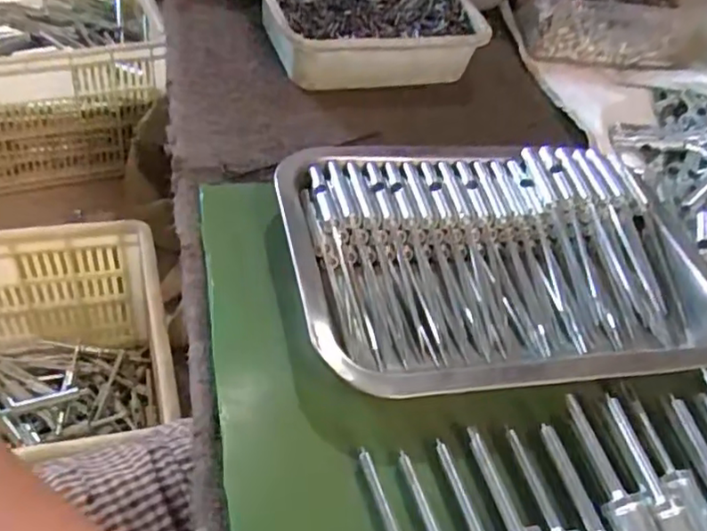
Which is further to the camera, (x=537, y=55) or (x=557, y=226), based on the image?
(x=537, y=55)

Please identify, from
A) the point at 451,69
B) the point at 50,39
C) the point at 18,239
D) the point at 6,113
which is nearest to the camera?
the point at 451,69

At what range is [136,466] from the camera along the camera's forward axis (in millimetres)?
434

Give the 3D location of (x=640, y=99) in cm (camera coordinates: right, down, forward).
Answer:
(24.2, -13.7, 58.5)

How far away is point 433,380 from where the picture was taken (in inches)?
12.29

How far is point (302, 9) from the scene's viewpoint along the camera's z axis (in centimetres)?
54.0

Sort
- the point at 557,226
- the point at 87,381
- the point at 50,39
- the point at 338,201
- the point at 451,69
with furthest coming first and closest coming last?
1. the point at 50,39
2. the point at 87,381
3. the point at 451,69
4. the point at 557,226
5. the point at 338,201

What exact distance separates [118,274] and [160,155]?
40.5 cm

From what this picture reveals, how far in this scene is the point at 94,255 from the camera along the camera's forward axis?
0.815 meters

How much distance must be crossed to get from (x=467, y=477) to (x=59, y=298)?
0.705m

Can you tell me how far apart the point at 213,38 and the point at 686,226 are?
409 millimetres

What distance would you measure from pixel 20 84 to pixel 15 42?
0.138m

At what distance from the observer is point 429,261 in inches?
16.60

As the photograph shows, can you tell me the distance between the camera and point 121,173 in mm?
1223

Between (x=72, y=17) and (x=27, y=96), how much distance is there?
0.222 m

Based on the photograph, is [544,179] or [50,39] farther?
[50,39]

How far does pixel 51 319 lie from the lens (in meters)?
0.876

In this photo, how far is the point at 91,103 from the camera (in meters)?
1.098

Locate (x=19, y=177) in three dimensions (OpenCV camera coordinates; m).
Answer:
(-0.586, -0.149, 1.117)

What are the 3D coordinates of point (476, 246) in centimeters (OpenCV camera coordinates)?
(7.8, -1.0, 42.3)

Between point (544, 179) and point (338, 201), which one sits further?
point (544, 179)

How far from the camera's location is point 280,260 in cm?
39.1

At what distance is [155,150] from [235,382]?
33.48 inches
